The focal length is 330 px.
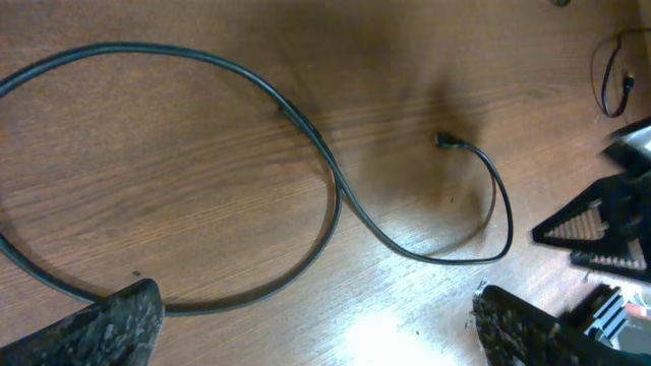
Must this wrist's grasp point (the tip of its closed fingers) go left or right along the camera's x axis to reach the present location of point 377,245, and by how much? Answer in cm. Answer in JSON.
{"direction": "right", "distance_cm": 5.1}

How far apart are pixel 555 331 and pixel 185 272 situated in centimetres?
22.7

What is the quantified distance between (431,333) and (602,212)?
194mm

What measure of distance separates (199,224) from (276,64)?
0.474ft

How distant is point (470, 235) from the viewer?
1.256 ft

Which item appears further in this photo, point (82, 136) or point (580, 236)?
point (580, 236)

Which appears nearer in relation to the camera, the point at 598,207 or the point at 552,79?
the point at 598,207

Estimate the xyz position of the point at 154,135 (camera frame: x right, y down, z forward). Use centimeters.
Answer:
(-12.1, -3.4, 23.2)

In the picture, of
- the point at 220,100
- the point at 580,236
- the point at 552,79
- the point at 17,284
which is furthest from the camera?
the point at 552,79

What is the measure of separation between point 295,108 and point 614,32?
0.678m

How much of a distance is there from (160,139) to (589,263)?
42.4 cm

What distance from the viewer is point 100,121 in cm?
21.6

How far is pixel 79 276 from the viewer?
8.14 inches

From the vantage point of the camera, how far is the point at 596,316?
473 millimetres

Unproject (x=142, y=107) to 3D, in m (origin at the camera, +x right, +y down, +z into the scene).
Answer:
(-0.128, -0.053, 0.229)

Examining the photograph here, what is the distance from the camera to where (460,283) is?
1.218 ft

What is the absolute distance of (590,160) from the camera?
0.532m

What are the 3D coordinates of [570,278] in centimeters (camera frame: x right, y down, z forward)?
(36.2, 14.0, 48.4)

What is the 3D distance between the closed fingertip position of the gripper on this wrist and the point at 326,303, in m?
0.206

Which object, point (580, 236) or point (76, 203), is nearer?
point (76, 203)

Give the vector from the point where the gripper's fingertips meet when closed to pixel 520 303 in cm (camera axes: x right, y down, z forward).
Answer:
(4.8, -0.4, -1.5)

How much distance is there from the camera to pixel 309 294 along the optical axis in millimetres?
282

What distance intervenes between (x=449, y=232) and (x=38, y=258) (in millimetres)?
354

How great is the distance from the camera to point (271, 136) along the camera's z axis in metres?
0.273

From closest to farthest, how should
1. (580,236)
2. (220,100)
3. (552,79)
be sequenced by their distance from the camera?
(220,100) → (580,236) → (552,79)

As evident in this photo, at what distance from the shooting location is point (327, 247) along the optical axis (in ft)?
0.959

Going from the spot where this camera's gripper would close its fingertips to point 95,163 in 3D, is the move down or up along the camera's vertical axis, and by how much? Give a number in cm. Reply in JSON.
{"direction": "up", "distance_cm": 4.7}
